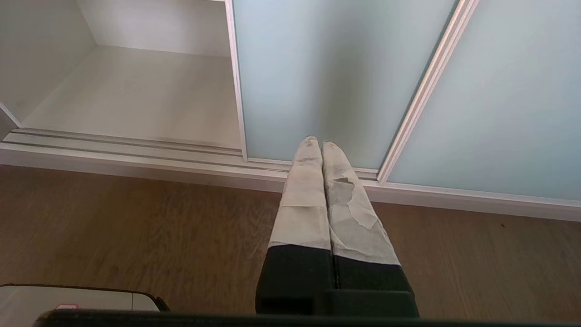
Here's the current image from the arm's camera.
Q1. The spot at (243, 34) is less than 30 centimetres from camera, true? Reply YES or NO.
A1. NO

Q2. Estimate the distance between the camera and the spot at (223, 58).
A2. 116.2 centimetres

Q3. The frosted aqua sliding wardrobe door at (327, 72) closer than 30 centimetres to the lens? Reply YES or NO.
A3. NO

Q4. Give me the range from the camera to the spot at (231, 153).
A4. 87.0 centimetres

Q5. Which sits closer to the camera, the spot at (228, 88) or the spot at (459, 154), in this frame?
A5. the spot at (459, 154)

